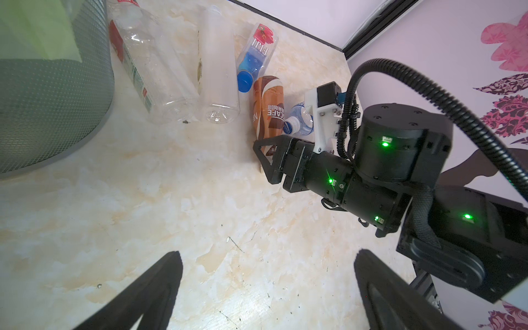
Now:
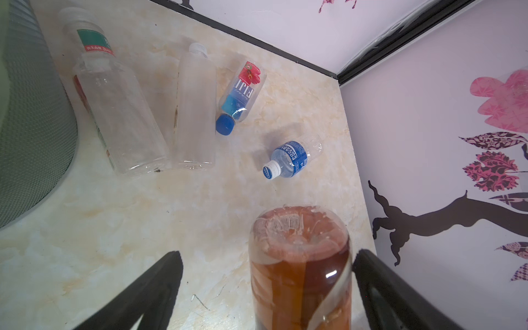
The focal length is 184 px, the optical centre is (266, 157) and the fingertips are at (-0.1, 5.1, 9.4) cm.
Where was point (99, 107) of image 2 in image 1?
[135, 49]
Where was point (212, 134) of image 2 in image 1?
[235, 86]
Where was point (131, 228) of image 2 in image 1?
[166, 171]
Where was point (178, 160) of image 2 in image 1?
[206, 104]
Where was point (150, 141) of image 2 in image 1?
[181, 82]
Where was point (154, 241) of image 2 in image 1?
[188, 185]
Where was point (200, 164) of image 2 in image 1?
[224, 114]
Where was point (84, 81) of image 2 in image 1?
[119, 25]
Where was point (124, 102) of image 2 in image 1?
[155, 46]
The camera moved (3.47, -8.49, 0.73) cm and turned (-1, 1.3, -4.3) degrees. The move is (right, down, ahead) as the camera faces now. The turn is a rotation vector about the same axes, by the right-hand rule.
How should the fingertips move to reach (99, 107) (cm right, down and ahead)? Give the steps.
In image 1: (135, 49)
Lens distortion: small
Without the rotation = (135, 49) rotated by (1, -1.3, 4.3) degrees = (136, 33)
Shift in y = 33 − 107 = -74 px
Pixels from centre = 33 − 157 = -124 px
Depth = (focal length × move down − pixels from centre × move ahead) ÷ shift = (184 × (-8.49) − (-124) × 0.73) ÷ (-74) = (-1562.16 − (-90.52)) ÷ (-74) = -1471.64 ÷ (-74) = 19.9 cm
Right of the camera ≈ -18.2 cm
Down from the camera ≈ -5.0 cm
From the fingertips = (right, down, depth) − fingertips = (-18.2, -5.0, 19.9) − (-0.1, 5.1, 9.4) = (-18.1, -10.1, 10.5) cm
If I closed now, would that point be between the fingertips? no
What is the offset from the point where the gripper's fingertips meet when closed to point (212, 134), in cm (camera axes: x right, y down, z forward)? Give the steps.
In image 1: (235, 86)
Lens distortion: small
Without the rotation = (235, 86) rotated by (1, -1.3, 4.3) degrees = (236, 80)
Shift in y = 80 − 134 = -54 px
Pixels from centre = 80 − 157 = -77 px
Depth = (focal length × move down − pixels from centre × move ahead) ÷ shift = (184 × (-8.49) − (-77) × 0.73) ÷ (-54) = (-1562.16 − (-56.21)) ÷ (-54) = -1505.95 ÷ (-54) = 27.9 cm
Right of the camera ≈ -8.1 cm
Down from the camera ≈ -3.2 cm
From the fingertips = (right, down, depth) − fingertips = (-8.1, -3.2, 27.9) − (-0.1, 5.1, 9.4) = (-8.0, -8.3, 18.5) cm
If I closed now, would that point be between the fingertips? no
